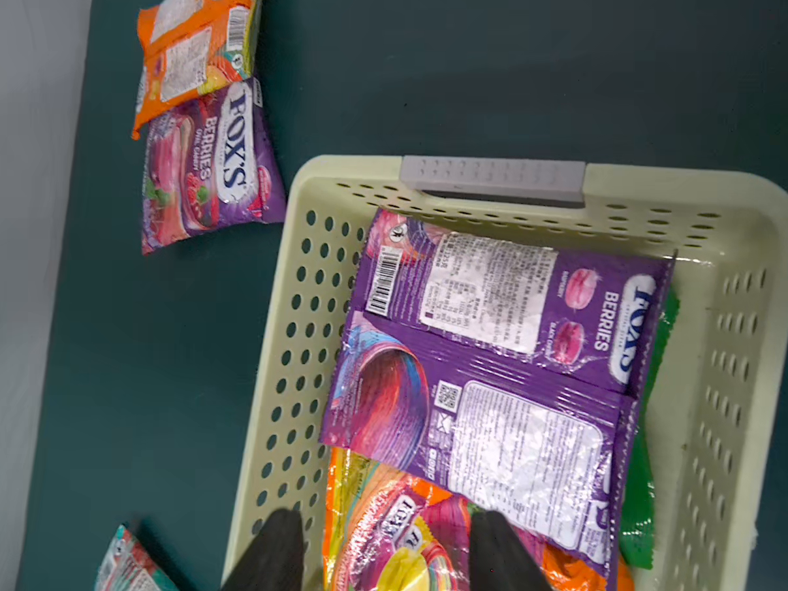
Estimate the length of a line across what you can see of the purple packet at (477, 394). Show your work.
True size ≈ 14.7 cm
Opposite edges: (335, 369), (637, 423)
Size in pixels = √((637 - 335)² + (423 - 369)²) = 307 px
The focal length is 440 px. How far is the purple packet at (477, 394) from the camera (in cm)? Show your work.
Distance = focal length × true size / size in pixels = 440 × 14.7 / 307 = 21.1 cm
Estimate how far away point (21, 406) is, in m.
0.513
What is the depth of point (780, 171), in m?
0.205
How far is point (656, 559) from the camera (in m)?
0.209
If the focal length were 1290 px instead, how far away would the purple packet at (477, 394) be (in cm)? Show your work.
Distance = focal length × true size / size in pixels = 1290 × 14.7 / 307 = 61.8 cm
